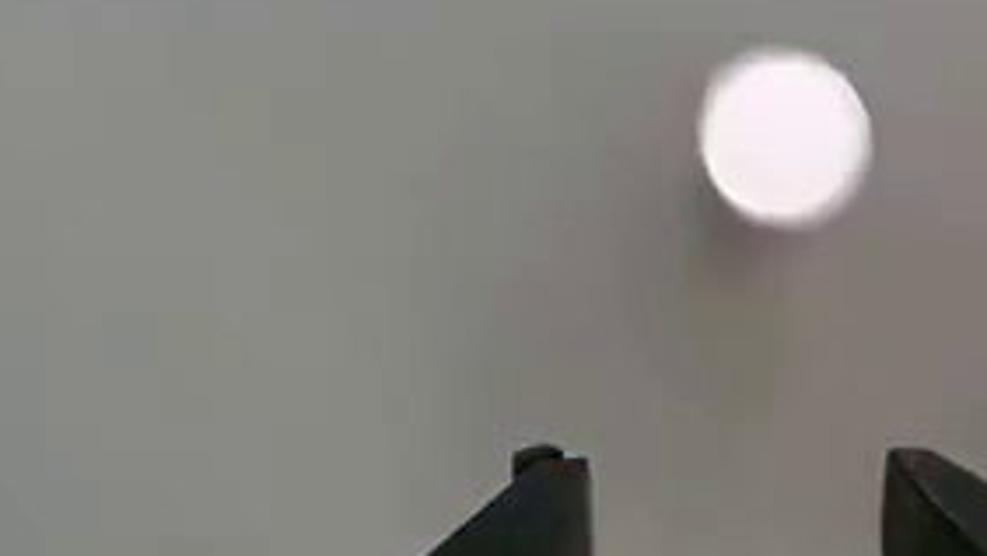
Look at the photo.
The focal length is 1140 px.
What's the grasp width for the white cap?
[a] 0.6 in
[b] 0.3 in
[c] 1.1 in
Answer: c
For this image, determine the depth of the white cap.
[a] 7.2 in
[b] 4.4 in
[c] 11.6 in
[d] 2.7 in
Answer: a
